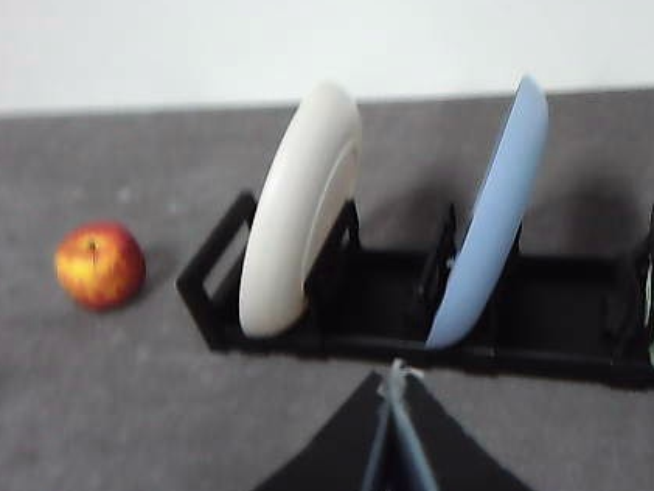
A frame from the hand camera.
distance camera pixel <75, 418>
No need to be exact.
Its depth is about 56cm.
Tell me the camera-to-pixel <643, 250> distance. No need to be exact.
Estimated at 51cm.
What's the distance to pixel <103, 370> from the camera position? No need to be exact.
59cm, roughly.
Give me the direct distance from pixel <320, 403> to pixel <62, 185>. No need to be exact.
Straight line: 48cm.
